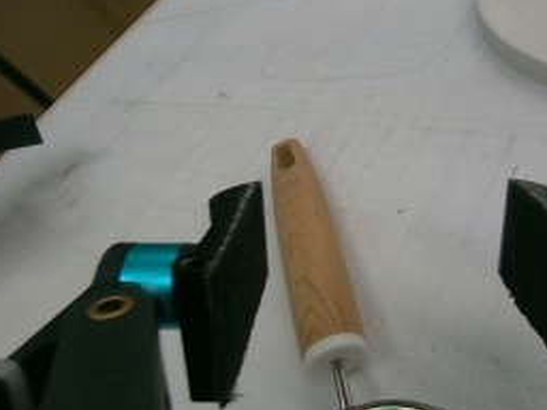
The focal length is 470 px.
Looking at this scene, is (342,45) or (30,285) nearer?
(342,45)

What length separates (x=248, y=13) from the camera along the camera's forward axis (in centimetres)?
39.8

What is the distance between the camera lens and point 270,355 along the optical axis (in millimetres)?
172

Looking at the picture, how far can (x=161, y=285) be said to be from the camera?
8.0 cm

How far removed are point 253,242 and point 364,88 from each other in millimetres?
170

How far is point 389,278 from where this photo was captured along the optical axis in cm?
16.1

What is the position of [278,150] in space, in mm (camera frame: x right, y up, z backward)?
(3, 27, -229)

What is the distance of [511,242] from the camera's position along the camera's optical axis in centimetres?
9.0

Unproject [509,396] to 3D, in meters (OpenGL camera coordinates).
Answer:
(0.063, -0.051, -0.117)

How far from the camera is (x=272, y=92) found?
29.1cm

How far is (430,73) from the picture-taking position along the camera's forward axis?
0.712 feet

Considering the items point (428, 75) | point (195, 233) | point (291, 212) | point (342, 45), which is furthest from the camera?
point (342, 45)

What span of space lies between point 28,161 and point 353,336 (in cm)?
42.8

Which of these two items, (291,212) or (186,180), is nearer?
(291,212)

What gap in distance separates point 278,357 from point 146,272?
10.0 cm

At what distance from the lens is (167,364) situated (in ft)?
0.65

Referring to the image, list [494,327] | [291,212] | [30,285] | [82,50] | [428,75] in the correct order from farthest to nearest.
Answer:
[82,50], [30,285], [428,75], [291,212], [494,327]

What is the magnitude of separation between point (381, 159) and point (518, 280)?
11.9 cm

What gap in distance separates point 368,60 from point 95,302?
0.722 feet

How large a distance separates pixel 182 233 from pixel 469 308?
15.7 centimetres

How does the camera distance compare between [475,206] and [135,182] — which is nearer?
[475,206]

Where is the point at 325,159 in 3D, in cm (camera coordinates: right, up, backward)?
(2.6, 2.2, -22.2)

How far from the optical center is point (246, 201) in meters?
0.09
